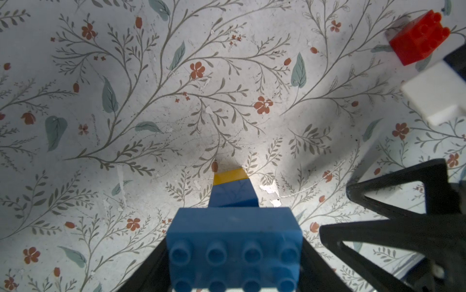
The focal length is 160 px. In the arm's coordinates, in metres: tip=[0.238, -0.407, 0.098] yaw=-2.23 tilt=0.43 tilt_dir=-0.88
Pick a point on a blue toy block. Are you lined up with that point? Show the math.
Blue toy block: at (234, 242)
Spot straight below the gripper: (232, 238)
Offset right in the picture ≈ -0.002 m
Offset up in the picture ≈ 0.012 m (as if seen from straight overhead; perspective puts the point's pixel below the landing spot)
Picture right, in the arm's axes = (cos(yaw), sin(yaw)) = (cos(-2.23), sin(-2.23)) = (-0.612, -0.790)
Picture up, in the arm's axes = (-sin(yaw), cos(yaw)) = (0.790, -0.612)
Move = offset right × picture right + offset up × picture up = -0.002 × (-0.612, -0.790) + 0.012 × (0.790, -0.612) = (0.011, -0.006) m
Target = tip + move = (0.238, -0.407) + (0.011, -0.006) = (0.249, -0.413) m
Length of the move = √(0.011² + (-0.006)²) = 0.013 m
Lined up (within 0.02 m)? 0.013 < 0.02, so yes
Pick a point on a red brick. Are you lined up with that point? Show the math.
Red brick: at (420, 38)
Spot straight below the gripper: (232, 238)
Offset right in the picture ≈ 0.193 m
Offset up in the picture ≈ 0.147 m
Picture right, in the arm's axes = (cos(yaw), sin(yaw)) = (cos(-2.23), sin(-2.23)) = (-0.612, -0.790)
Picture up, in the arm's axes = (-sin(yaw), cos(yaw)) = (0.790, -0.612)
Move = offset right × picture right + offset up × picture up = 0.193 × (-0.612, -0.790) + 0.147 × (0.790, -0.612) = (-0.002, -0.242) m
Target = tip + move = (0.238, -0.407) + (-0.002, -0.242) = (0.236, -0.649) m
Length of the move = √((-0.002)² + (-0.242)²) = 0.242 m
Lined up (within 0.02 m)? 0.242 ≥ 0.02, so no
